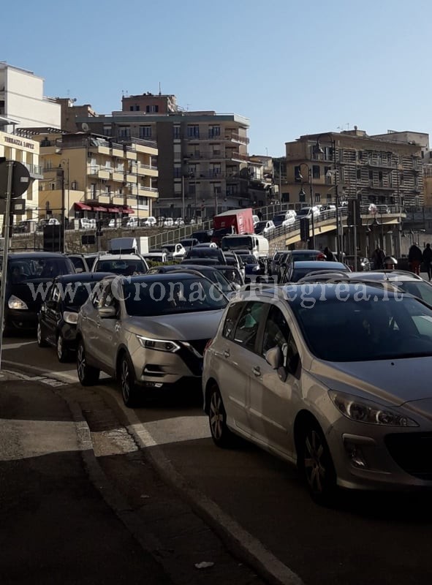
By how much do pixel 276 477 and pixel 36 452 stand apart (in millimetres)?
2398

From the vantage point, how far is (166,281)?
42.2 ft

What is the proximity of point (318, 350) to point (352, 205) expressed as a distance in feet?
59.8

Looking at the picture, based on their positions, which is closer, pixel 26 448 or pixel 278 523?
pixel 278 523

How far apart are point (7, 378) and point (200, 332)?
4.77 metres

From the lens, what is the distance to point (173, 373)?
1079 cm

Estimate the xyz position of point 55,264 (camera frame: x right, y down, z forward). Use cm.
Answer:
(-406, -71, 2328)

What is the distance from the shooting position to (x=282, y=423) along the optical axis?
6.95 meters

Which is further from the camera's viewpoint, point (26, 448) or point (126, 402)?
point (126, 402)

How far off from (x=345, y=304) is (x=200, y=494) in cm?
201

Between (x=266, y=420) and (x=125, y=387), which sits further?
(x=125, y=387)

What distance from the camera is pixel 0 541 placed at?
5.66m

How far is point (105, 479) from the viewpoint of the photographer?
747cm

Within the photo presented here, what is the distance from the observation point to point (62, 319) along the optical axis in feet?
55.4

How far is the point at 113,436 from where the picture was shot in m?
9.67

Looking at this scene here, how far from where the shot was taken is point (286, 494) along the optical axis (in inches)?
267

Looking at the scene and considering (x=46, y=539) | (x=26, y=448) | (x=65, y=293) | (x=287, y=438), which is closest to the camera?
(x=46, y=539)

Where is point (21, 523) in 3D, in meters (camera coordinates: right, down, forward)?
(-1.28, 1.53, 6.07)

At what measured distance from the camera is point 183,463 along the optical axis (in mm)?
7988

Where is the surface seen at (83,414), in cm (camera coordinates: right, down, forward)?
(-161, 148, 1116)

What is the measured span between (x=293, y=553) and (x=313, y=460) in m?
1.22

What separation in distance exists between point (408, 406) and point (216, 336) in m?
3.30

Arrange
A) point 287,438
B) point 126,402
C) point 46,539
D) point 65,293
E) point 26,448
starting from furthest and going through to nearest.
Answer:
point 65,293 → point 126,402 → point 26,448 → point 287,438 → point 46,539
